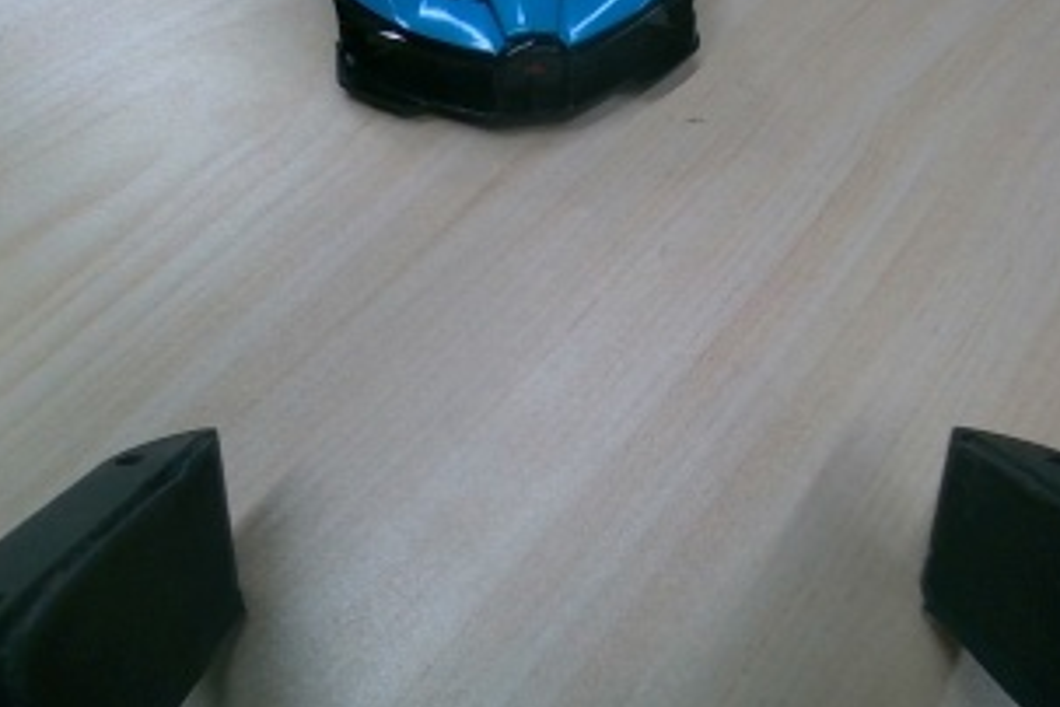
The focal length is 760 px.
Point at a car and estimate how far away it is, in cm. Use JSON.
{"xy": [491, 57], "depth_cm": 12.6}
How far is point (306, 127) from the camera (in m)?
0.139
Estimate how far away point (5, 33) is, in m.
0.150
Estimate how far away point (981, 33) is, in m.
0.153
